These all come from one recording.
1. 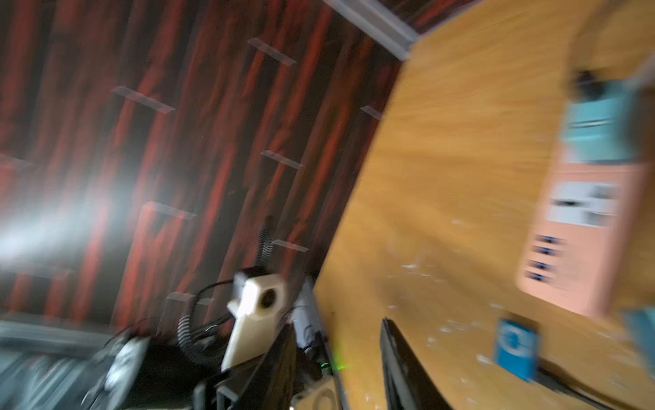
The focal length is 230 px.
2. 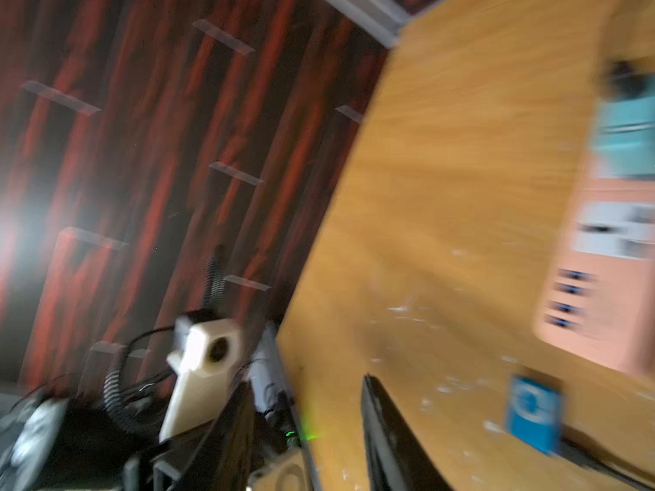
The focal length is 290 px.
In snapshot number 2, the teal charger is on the right.
